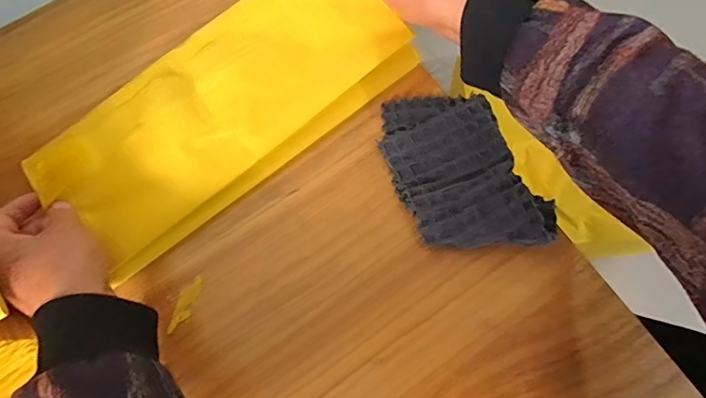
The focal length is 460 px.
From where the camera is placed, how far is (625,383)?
335 mm

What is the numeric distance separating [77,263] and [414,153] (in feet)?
0.842

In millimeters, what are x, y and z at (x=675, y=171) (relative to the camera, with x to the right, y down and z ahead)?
(176, -15, 250)

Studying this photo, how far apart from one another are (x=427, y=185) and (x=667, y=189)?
166 mm

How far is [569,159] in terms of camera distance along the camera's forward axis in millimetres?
303

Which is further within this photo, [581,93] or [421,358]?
[421,358]

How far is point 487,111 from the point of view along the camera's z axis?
0.393 metres

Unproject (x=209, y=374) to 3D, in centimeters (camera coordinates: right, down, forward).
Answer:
(-10.9, 13.4, 35.2)

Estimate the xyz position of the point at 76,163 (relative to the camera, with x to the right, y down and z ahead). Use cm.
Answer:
(-21.2, -2.7, 35.6)

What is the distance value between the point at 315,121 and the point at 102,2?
26.4cm

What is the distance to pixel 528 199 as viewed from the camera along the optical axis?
1.162ft

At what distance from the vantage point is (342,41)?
39.0cm

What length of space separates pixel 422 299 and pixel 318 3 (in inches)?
10.27

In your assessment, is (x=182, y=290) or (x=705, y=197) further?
(x=182, y=290)

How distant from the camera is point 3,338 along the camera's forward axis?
0.304 meters

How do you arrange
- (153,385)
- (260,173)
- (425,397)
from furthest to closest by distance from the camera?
(260,173), (425,397), (153,385)

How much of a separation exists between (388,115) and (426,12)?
0.096 meters

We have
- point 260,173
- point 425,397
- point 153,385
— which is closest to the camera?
point 153,385

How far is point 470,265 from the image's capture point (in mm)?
366

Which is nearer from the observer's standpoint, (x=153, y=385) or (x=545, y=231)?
(x=153, y=385)

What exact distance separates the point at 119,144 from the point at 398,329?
0.261 metres

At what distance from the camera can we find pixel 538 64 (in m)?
0.285

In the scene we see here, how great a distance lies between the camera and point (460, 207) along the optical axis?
0.358 metres
